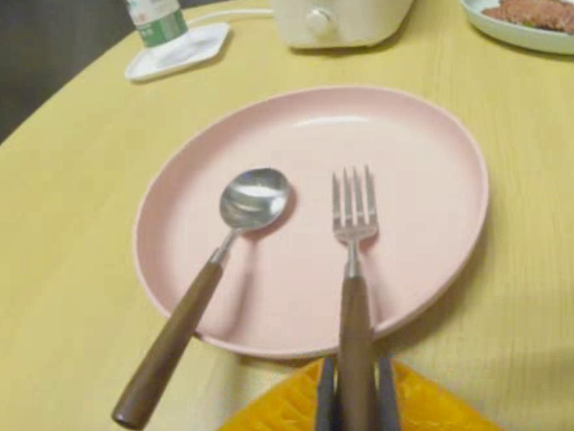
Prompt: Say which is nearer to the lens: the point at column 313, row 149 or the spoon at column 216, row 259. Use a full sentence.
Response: Comparing how far the point at column 313, row 149 and the spoon at column 216, row 259 are from the camera, the nearer is the spoon at column 216, row 259.

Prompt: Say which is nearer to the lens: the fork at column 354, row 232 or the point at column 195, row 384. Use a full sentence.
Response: Comparing how far the fork at column 354, row 232 and the point at column 195, row 384 are from the camera, the nearer is the point at column 195, row 384.

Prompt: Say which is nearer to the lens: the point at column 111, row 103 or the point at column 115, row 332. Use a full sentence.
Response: Comparing how far the point at column 111, row 103 and the point at column 115, row 332 are from the camera, the nearer is the point at column 115, row 332.

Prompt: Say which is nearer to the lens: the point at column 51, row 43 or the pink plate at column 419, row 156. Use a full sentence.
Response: Comparing how far the point at column 51, row 43 and the pink plate at column 419, row 156 are from the camera, the nearer is the pink plate at column 419, row 156.

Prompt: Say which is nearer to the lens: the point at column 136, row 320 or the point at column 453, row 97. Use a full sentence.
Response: Comparing how far the point at column 136, row 320 and the point at column 453, row 97 are from the camera, the nearer is the point at column 136, row 320.

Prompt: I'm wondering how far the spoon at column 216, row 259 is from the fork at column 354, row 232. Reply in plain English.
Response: Straight-line distance, the fork at column 354, row 232 to the spoon at column 216, row 259: 7.5 centimetres.

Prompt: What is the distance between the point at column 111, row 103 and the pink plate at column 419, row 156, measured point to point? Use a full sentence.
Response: The vector from the point at column 111, row 103 to the pink plate at column 419, row 156 has a length of 40.1 centimetres.

